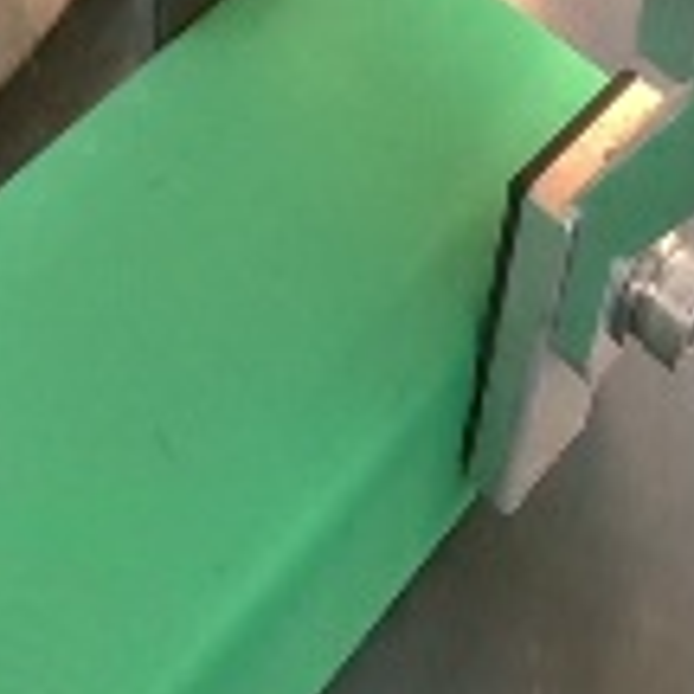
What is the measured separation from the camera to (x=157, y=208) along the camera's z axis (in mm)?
140

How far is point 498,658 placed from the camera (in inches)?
5.59

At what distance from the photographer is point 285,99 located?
152mm

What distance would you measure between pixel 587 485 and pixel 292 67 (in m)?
0.066

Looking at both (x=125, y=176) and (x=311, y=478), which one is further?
(x=125, y=176)

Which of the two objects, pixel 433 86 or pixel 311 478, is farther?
pixel 433 86

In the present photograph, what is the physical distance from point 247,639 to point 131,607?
0.045 feet

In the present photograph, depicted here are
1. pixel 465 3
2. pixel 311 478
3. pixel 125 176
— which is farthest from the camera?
pixel 465 3

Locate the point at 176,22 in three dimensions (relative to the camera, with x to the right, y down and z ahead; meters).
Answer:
(-0.027, -0.038, 0.162)

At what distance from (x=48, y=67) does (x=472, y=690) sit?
121 millimetres

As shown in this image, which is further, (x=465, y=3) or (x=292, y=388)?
(x=465, y=3)

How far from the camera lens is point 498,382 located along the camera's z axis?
0.432 feet

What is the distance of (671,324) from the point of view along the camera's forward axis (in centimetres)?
11.8

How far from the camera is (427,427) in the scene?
0.132 m

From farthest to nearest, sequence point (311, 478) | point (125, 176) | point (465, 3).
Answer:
point (465, 3) > point (125, 176) > point (311, 478)

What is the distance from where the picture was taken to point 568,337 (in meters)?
0.124

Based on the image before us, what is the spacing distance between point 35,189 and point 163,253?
2.1 centimetres

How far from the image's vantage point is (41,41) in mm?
191

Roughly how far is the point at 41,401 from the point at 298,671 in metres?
0.042

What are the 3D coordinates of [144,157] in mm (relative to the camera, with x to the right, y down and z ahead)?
(-29, -20, 145)

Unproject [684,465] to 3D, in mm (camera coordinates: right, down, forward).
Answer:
(52, 14, 158)

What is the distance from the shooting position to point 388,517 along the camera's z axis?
0.134 metres
